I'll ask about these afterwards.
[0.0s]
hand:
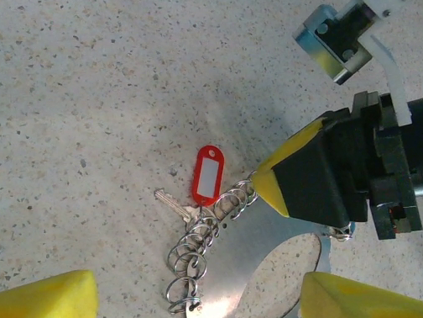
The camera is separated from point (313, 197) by 20 centimeters.
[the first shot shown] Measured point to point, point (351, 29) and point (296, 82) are 16 centimeters apart.
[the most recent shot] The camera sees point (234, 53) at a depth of 29 centimeters.
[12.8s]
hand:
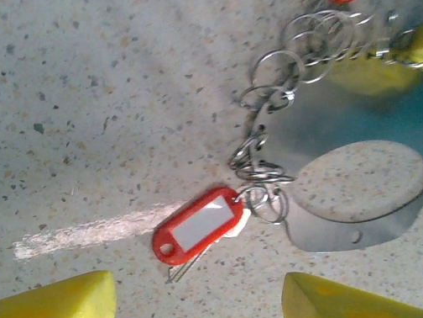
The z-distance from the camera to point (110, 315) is 9 centimeters.
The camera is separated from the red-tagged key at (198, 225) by 16 centimeters.
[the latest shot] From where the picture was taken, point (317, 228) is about 19 centimeters away.
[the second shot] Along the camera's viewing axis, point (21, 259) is 13 centimeters out.
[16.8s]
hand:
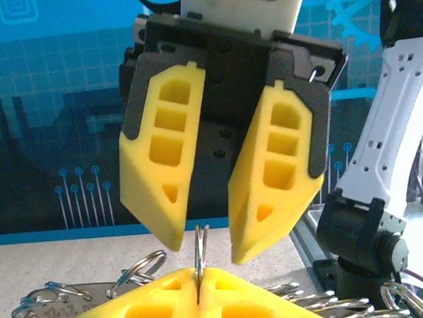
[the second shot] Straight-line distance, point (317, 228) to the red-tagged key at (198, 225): 8 centimeters.
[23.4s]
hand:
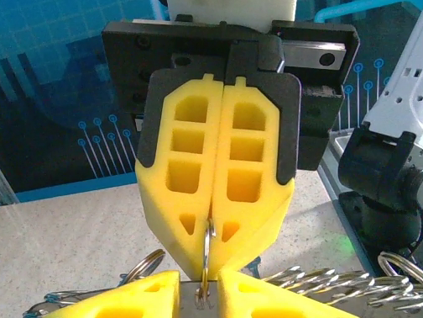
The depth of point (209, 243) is 10 centimeters.
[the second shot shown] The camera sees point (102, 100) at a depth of 13 centimeters.
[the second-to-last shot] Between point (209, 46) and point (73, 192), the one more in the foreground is point (209, 46).
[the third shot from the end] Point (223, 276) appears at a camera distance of 17 centimeters.
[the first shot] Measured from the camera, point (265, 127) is 30 centimeters away.
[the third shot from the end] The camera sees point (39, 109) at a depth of 12 centimeters.
